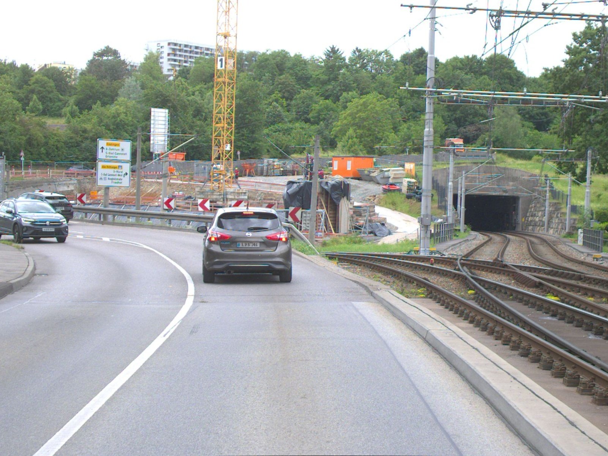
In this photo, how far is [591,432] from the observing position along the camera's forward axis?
27.2ft

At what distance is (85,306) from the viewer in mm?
19961

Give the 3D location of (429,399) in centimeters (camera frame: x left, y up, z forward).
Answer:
(-101, -137, 1046)

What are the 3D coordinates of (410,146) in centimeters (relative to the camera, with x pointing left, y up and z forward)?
(-464, 351, 5641)

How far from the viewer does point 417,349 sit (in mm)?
14261

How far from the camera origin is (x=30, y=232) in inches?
1779

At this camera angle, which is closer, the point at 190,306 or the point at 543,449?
the point at 543,449

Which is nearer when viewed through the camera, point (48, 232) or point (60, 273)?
point (60, 273)

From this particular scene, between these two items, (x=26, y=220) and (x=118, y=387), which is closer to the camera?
(x=118, y=387)

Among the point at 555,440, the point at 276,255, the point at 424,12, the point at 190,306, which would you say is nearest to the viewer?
the point at 555,440

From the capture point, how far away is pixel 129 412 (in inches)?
380

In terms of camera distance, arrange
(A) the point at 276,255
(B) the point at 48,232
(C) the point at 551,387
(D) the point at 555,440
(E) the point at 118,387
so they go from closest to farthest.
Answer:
1. (D) the point at 555,440
2. (E) the point at 118,387
3. (C) the point at 551,387
4. (A) the point at 276,255
5. (B) the point at 48,232

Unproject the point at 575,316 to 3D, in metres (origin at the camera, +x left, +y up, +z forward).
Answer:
(-4.04, -1.31, 19.35)

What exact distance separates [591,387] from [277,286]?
1380cm

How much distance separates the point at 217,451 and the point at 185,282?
18.1 m

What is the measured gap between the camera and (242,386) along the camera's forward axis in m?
11.1

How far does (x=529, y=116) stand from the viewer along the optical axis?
50.3 metres

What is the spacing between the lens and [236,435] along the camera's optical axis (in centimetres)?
872

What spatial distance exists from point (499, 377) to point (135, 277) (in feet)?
57.7

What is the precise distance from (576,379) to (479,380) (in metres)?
1.08

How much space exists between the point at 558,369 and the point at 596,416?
2690mm

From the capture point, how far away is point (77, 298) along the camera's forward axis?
2143cm

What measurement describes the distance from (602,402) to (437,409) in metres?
1.72
